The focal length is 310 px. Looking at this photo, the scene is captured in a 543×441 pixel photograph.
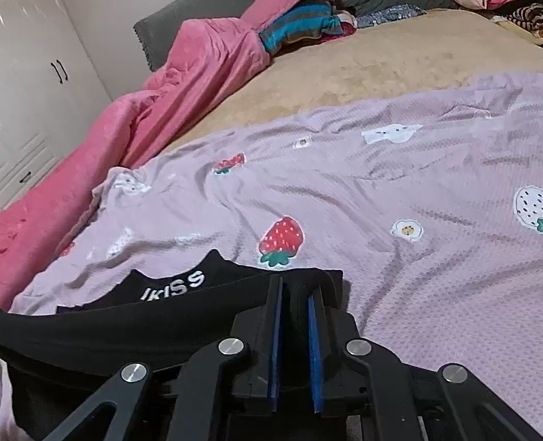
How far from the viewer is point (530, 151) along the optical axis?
27.9cm

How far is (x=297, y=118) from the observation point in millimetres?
583

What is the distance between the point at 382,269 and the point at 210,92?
99.1 centimetres

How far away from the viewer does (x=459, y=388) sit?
2.19 inches

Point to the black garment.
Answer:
[175,327]

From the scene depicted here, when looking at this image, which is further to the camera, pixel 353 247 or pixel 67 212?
pixel 67 212

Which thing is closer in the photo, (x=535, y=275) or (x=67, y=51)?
(x=535, y=275)

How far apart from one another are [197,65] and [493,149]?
1.07m

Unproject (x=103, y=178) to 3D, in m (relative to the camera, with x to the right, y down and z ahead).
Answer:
(-0.460, -0.110, 0.763)

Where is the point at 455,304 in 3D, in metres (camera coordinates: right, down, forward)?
(0.143, 0.068, 0.208)

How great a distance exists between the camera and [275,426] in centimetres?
17.3

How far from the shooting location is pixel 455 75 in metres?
0.54

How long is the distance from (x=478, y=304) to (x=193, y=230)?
365 millimetres

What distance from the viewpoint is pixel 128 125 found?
2.960 feet

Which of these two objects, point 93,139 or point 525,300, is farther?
point 93,139

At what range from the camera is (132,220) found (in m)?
0.52

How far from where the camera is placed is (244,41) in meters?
1.26

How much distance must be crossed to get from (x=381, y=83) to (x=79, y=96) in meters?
2.63
